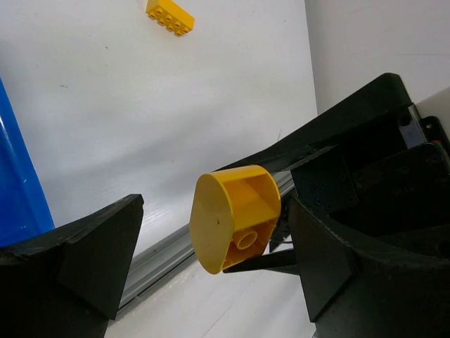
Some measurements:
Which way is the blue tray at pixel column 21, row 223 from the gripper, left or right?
left
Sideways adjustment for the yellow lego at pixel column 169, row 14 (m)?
0.075 meters to the left
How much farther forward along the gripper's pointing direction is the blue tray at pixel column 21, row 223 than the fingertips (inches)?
2.1 inches
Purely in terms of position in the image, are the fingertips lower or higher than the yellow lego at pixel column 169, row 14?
lower
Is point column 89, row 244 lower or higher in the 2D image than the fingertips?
lower
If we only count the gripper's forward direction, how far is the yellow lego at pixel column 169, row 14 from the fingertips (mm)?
334 millimeters
